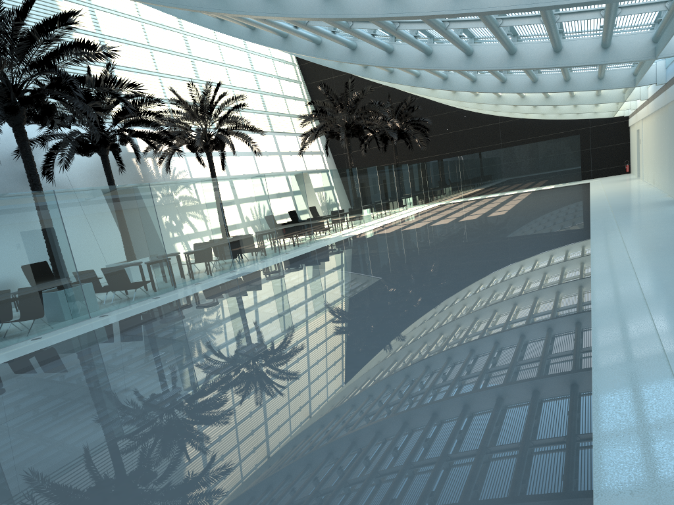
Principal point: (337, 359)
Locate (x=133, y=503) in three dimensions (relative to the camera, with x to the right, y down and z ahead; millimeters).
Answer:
(-1344, 955, 3799)

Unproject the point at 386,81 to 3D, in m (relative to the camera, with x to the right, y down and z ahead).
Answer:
(1.70, -9.63, 19.86)

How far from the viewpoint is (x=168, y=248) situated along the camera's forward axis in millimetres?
14421

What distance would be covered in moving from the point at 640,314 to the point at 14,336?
33.3 feet

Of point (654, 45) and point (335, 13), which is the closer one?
point (335, 13)

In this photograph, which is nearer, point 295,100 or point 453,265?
point 453,265

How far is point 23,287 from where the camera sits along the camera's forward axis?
35.1 ft

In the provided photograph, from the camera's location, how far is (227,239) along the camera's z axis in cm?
1675

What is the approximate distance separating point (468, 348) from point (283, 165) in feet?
100

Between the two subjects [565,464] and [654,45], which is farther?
[654,45]

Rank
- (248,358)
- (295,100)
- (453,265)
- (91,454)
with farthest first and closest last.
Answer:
(295,100)
(453,265)
(248,358)
(91,454)

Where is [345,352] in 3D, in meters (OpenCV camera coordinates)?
(0.10, -0.07, 6.50)

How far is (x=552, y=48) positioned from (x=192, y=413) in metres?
11.9

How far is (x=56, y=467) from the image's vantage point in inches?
182

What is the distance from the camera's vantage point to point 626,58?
12117 millimetres

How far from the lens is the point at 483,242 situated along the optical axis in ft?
46.0

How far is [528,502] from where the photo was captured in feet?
10.1

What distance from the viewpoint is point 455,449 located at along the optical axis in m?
3.80

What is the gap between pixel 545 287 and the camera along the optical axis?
8.07 meters

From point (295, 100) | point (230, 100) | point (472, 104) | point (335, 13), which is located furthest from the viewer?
point (295, 100)

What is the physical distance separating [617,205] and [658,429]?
51.6ft

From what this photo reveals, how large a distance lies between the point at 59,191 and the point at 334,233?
13430 mm

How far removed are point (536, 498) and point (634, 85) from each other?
18.5 metres
